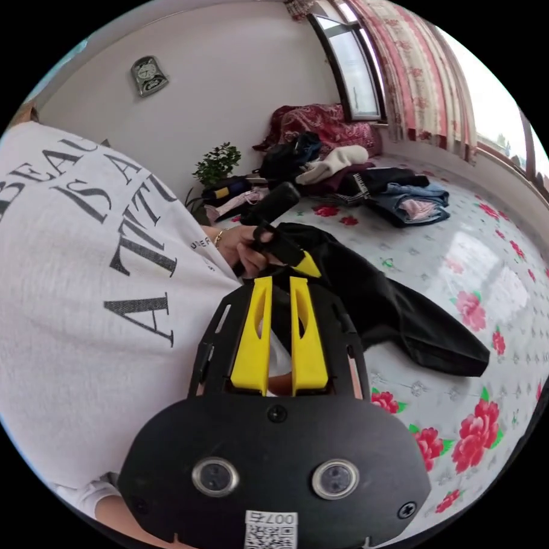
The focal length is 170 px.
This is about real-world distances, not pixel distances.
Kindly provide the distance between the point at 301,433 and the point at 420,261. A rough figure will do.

It's about 27 inches.

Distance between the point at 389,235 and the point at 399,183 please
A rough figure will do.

I'd say 9 inches.

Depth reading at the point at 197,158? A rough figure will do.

That's 55 inches.

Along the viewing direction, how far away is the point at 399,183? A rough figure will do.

Maybe 20 inches.

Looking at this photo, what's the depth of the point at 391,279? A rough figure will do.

The depth is 18 inches.

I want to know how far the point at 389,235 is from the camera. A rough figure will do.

Depth: 24 inches.

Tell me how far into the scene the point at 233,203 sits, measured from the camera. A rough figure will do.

Somewhere near 40 inches.

